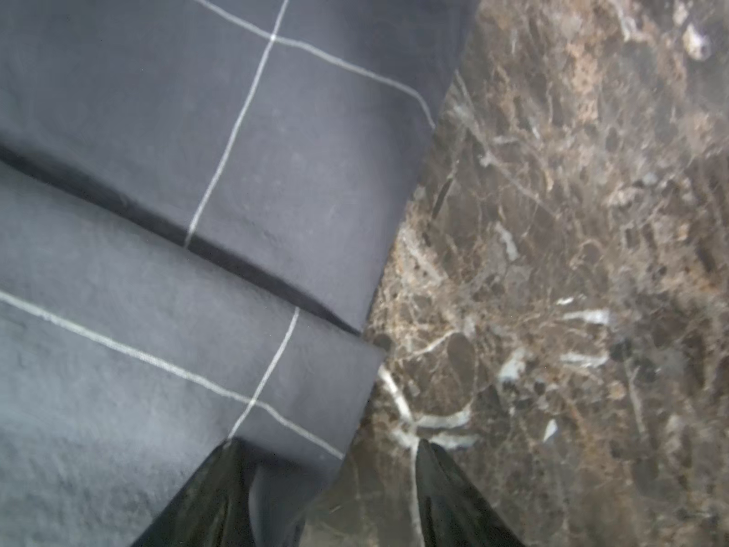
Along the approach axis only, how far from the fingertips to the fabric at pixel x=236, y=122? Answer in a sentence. Measured along the approach axis, the fingertips are short of the fabric at pixel x=236, y=122 by 42 millimeters.
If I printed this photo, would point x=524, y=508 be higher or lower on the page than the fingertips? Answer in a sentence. Point x=524, y=508 is lower in the photo.
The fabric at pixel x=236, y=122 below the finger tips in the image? No.
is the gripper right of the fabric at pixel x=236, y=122 yes
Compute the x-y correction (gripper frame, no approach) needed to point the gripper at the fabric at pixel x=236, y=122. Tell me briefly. Go 28 millimeters left and 86 millimeters up.
